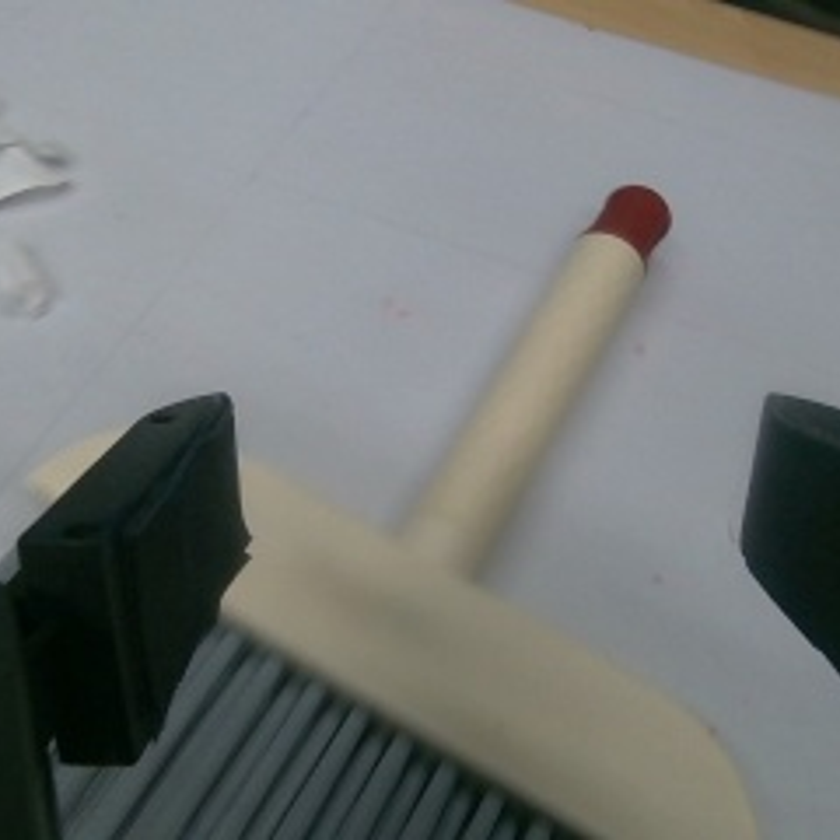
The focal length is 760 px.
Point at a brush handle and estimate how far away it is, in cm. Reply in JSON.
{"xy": [474, 495], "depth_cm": 18.9}
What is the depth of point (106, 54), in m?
0.28
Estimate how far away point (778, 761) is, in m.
0.17
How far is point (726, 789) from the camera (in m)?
0.15
